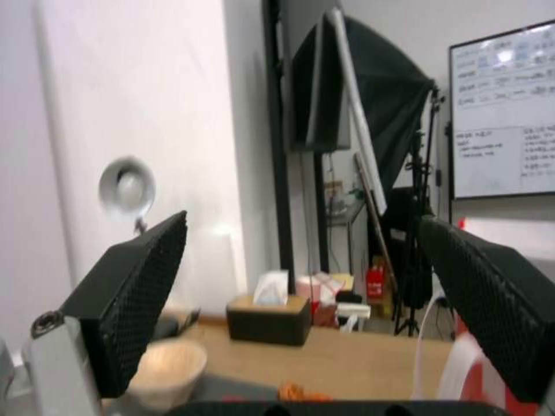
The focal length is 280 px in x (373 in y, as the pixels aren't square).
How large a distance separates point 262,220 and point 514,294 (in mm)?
955

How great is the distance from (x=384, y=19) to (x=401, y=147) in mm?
1640

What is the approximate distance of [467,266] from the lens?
8.9 cm

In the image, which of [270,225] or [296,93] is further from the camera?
[270,225]

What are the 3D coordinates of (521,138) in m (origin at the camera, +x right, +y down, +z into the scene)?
(1.741, -0.386, 1.986)

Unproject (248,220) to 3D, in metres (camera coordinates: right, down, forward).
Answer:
(-0.102, 0.027, 0.935)

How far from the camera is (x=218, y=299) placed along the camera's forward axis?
92.1 cm

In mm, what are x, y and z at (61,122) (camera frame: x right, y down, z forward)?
(-938, -283, 1194)

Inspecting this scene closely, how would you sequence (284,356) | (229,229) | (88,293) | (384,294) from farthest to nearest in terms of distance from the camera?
(384,294)
(229,229)
(284,356)
(88,293)

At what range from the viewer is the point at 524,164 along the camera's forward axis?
1996mm

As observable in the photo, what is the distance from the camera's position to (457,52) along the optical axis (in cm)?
210.0

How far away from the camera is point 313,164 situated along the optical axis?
1.396m

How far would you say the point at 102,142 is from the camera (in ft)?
3.623

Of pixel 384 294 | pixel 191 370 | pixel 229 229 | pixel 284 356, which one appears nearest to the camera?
pixel 191 370

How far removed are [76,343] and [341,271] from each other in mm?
1881

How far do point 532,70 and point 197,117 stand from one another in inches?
92.03

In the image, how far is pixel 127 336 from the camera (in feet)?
0.257

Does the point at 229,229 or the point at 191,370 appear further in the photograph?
the point at 229,229

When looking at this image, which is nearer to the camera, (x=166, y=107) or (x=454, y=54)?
(x=166, y=107)

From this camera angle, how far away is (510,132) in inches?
79.12

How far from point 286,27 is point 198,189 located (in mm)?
480

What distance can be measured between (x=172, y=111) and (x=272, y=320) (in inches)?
24.24

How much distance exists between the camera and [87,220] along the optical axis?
3.952ft
